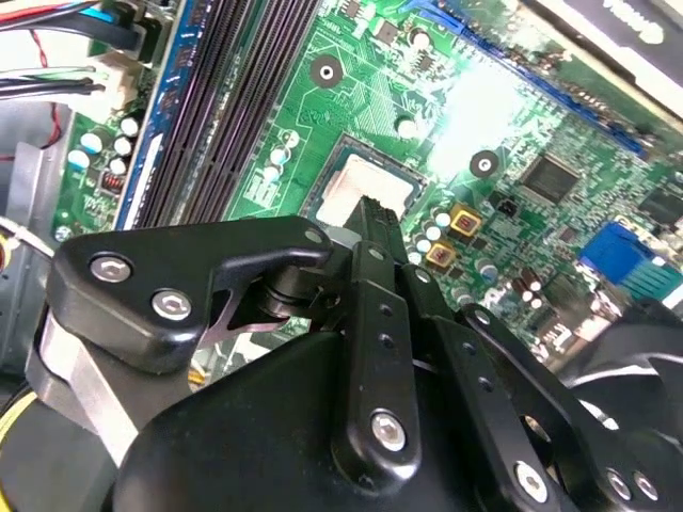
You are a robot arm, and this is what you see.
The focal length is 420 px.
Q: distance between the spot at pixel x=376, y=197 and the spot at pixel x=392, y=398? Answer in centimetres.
12.1cm
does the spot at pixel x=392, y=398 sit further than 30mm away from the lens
Yes
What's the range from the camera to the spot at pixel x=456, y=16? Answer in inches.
5.4in
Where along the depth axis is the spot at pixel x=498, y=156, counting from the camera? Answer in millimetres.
177mm
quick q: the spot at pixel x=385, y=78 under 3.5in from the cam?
No
